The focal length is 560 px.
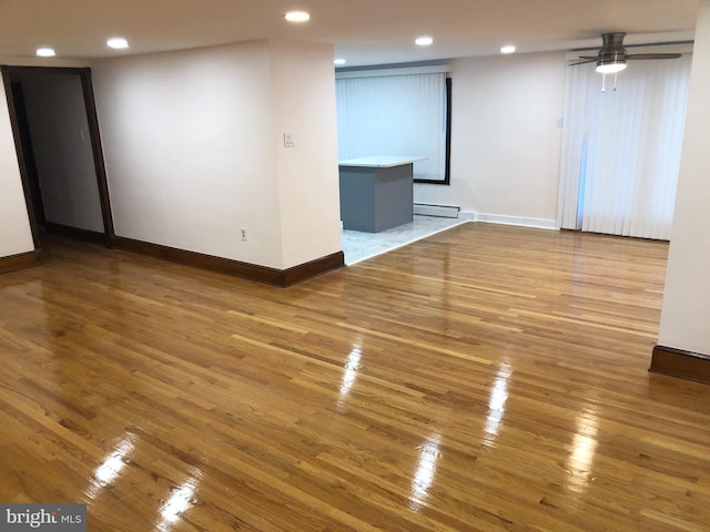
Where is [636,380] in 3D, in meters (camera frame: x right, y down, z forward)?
(1.60, 0.65, 3.18)

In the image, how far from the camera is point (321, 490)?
232cm

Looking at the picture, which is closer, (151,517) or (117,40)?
(151,517)

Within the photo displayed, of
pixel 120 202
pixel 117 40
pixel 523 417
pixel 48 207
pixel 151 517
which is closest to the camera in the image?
pixel 151 517

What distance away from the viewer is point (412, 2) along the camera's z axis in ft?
9.89

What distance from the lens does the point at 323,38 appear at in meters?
4.50

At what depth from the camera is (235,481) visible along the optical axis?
239 cm

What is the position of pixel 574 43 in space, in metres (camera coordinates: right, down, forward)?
(2.23, -2.26, 5.68)

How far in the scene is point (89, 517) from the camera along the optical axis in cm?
219

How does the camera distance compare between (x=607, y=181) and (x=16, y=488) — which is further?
(x=607, y=181)

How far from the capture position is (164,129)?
5.57 metres

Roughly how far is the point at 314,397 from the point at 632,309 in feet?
8.69

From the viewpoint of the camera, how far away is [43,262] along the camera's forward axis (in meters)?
6.07

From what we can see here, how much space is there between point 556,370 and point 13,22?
3869 millimetres

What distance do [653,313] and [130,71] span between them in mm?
5305

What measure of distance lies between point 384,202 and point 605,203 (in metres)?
2.63

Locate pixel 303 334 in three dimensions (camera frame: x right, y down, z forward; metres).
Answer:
(-0.37, 0.48, 3.96)

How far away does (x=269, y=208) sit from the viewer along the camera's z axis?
4906 millimetres

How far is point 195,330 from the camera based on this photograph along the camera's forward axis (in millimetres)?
4082

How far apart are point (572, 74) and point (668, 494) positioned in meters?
5.42

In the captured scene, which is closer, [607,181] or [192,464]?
[192,464]

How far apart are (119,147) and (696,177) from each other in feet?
18.0

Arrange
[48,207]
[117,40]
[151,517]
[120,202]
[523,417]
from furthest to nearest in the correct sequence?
[48,207] > [120,202] > [117,40] > [523,417] > [151,517]
